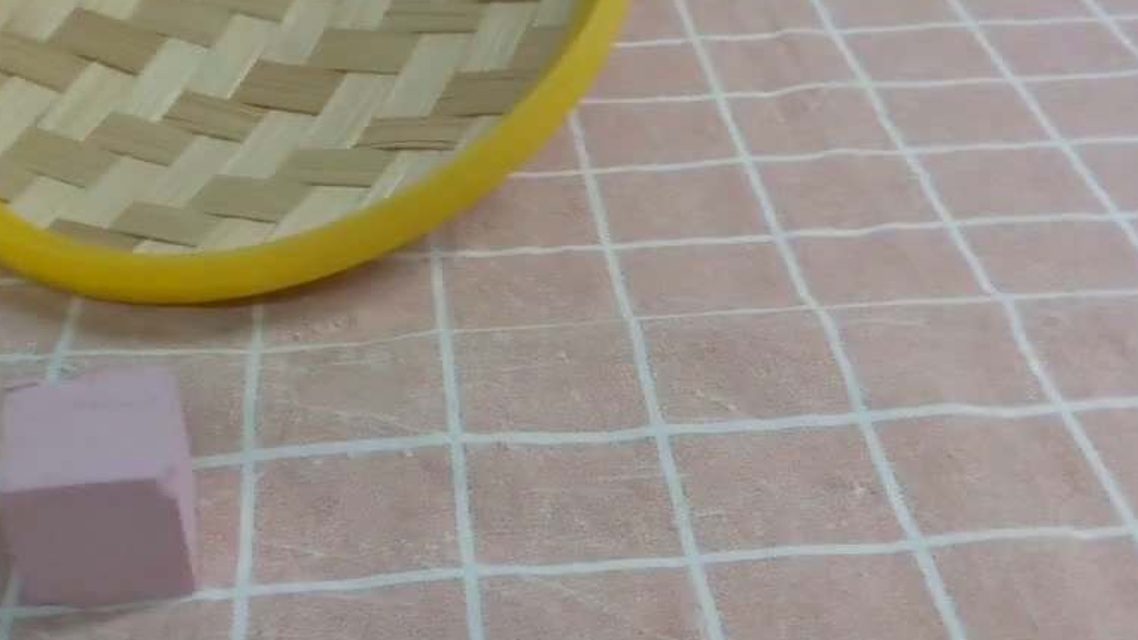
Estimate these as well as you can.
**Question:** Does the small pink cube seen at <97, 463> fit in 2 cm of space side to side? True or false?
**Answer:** false

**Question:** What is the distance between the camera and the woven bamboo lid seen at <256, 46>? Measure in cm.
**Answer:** 41.9 cm

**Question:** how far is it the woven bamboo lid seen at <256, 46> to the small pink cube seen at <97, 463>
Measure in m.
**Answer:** 0.203 m

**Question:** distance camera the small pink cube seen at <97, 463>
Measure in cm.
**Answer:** 26.1 cm

